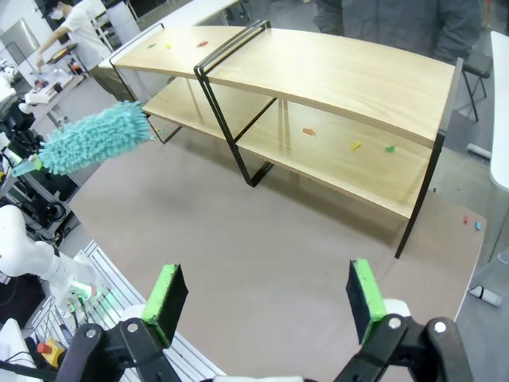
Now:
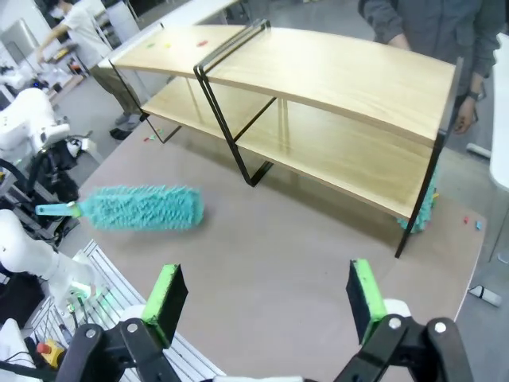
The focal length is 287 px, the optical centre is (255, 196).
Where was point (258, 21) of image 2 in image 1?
[259, 21]
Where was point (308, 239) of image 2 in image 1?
[308, 240]
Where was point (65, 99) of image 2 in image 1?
[65, 100]
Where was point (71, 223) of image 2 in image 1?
[72, 223]
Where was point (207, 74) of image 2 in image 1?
[208, 74]
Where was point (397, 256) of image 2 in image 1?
[397, 256]
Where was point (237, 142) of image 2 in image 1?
[237, 143]
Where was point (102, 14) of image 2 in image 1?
[103, 15]
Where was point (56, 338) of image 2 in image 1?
[57, 338]
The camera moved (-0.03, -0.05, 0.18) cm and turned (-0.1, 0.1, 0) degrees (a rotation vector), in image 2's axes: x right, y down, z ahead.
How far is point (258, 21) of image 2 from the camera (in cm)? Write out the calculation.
Match in image 1: (259, 21)
Lens distortion: too large to triangulate
Estimated depth: about 54.1 cm
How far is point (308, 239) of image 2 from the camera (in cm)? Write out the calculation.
Match in image 1: (308, 240)
Lens distortion: small
With the camera's turn undone = (308, 240) rotated by (0.1, -0.1, 0) degrees = (307, 239)
Shift in x = 307 - 308 = -1 px, too small to triangulate
Estimated depth: about 62.7 cm
